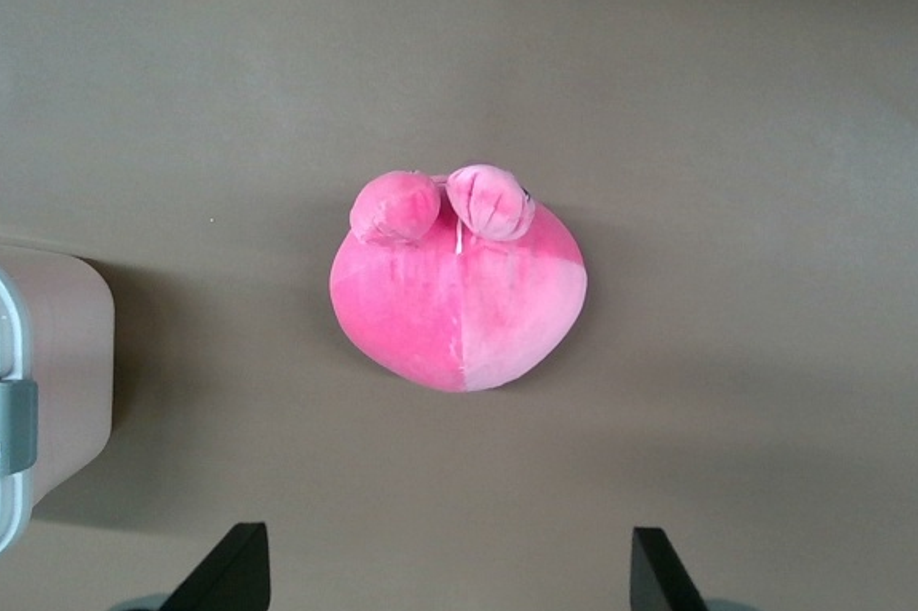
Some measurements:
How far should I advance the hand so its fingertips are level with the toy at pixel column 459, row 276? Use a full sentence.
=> To be level with the toy at pixel column 459, row 276, the gripper must still advance 244mm.
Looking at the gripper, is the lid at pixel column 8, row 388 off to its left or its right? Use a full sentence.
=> Relative to the end effector, the lid at pixel column 8, row 388 falls on the left.
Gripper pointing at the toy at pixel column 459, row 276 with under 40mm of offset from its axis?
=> no
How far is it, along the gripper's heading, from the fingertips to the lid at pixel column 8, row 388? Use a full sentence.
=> Measured along the approach axis, the fingertips are short of the lid at pixel column 8, row 388 by 237mm.
